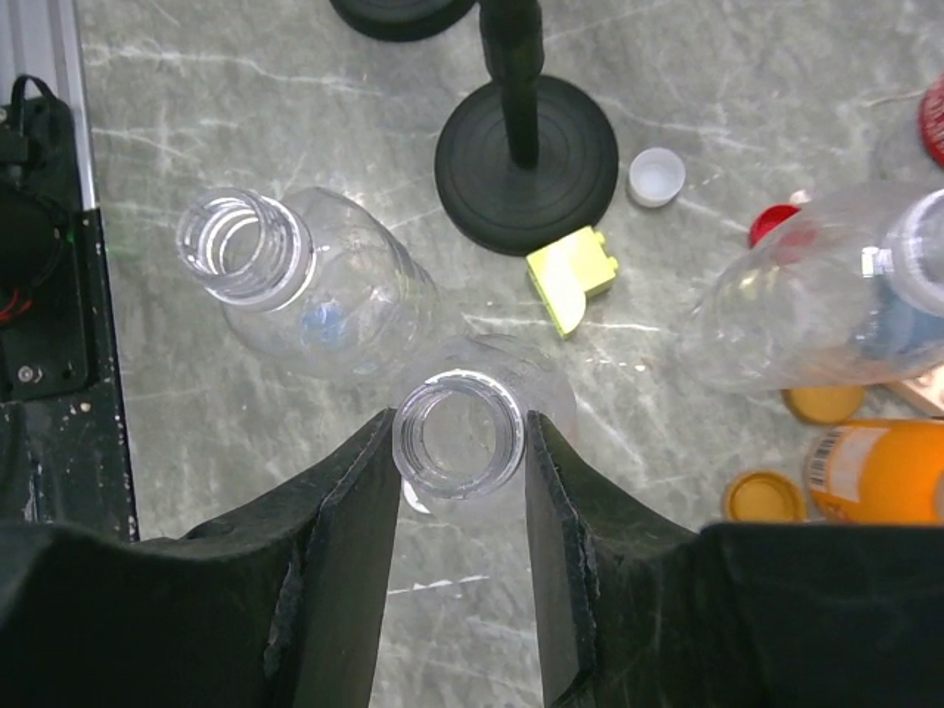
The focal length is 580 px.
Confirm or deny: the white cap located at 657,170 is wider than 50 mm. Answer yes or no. No
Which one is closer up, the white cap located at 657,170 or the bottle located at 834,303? The bottle
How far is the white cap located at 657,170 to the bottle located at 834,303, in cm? 18.6 cm
